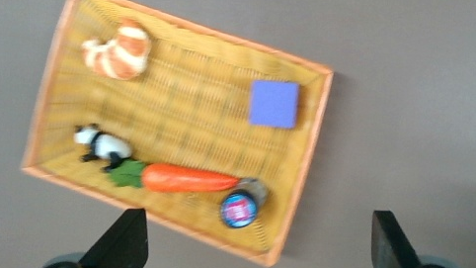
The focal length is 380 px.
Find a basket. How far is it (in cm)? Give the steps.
Location: (180, 114)
Opposite edges: (43, 81), (307, 170)
Size in the image = sqrt((307 - 43)^2 + (170 - 81)^2) = 279 px
True size ≈ 40.0 cm
Distance from the camera = focal length * true size / size in the image = 380 * 40.0 / 279 = 54.5 cm
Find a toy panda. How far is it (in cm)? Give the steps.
Location: (108, 147)
Opposite edges: (74, 133), (121, 162)
Size in the image = sqrt((121 - 74)^2 + (162 - 133)^2) = 55 px
True size ≈ 8.7 cm
Distance from the camera = focal length * true size / size in the image = 380 * 8.7 / 55 = 60.1 cm
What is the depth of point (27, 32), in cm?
61.7
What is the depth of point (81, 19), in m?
0.566
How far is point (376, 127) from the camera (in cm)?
56.8
